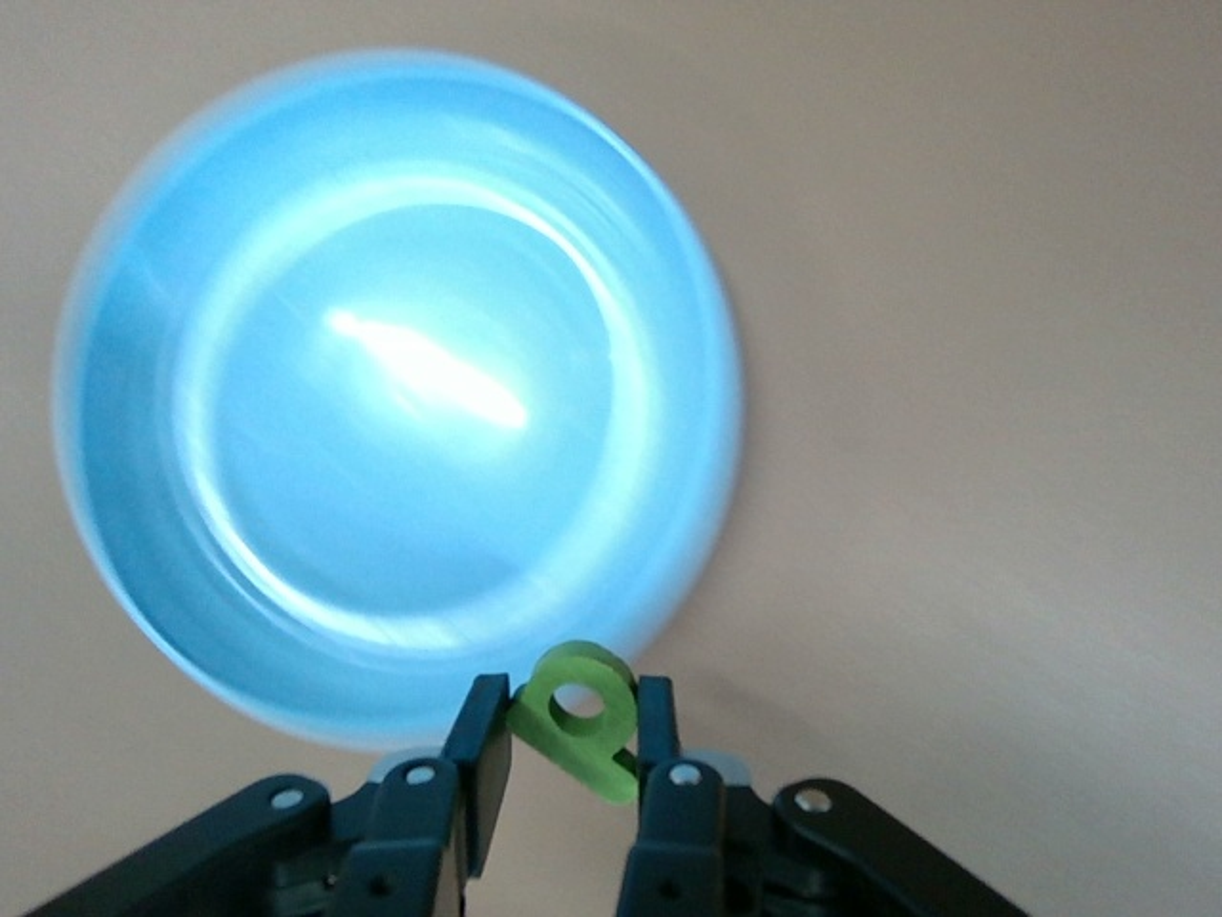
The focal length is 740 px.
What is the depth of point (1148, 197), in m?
0.22
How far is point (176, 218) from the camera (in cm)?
22.7
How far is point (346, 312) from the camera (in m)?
0.23
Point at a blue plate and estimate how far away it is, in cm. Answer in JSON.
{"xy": [396, 377], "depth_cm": 23.2}
